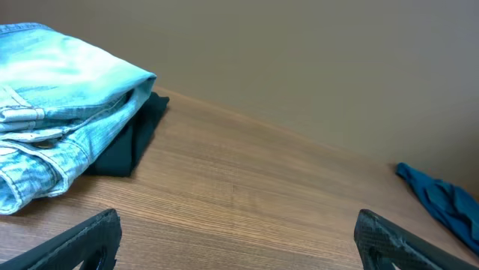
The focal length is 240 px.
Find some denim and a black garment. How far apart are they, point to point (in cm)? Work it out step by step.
Denim: pixel (75, 91), depth: about 31.6 cm
Black garment: pixel (115, 163), depth: about 30.8 cm
Gap across the image: about 11.0 cm
Depth gap = 31.6 - 30.8 = 0.8 cm
Straight-line distance = sqrt(gap across the image^2 + depth gap^2) = sqrt(11.0^2 + 0.8^2) = 11.0 cm
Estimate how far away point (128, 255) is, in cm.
24.0
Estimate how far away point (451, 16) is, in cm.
53.0
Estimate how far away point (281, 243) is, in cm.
32.9
